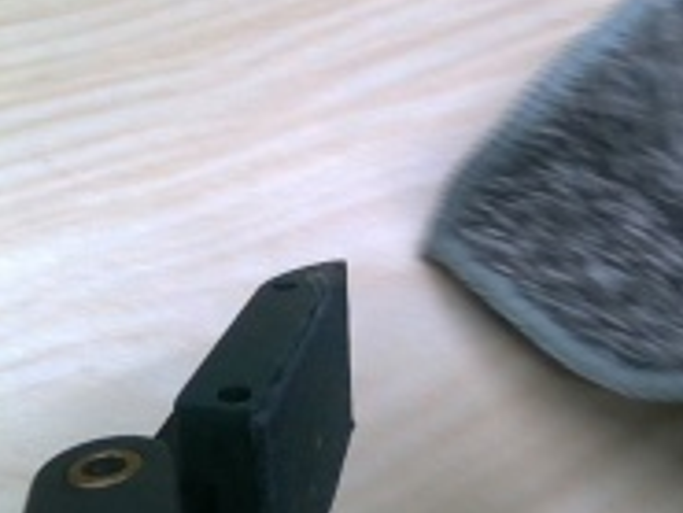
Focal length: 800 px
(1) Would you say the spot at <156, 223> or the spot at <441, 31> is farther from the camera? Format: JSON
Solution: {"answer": "spot at <441, 31>"}
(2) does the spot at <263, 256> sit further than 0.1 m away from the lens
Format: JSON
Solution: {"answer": true}
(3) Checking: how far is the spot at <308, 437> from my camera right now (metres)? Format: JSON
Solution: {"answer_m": 0.09}
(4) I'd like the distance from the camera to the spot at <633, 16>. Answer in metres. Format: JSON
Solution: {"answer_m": 0.18}
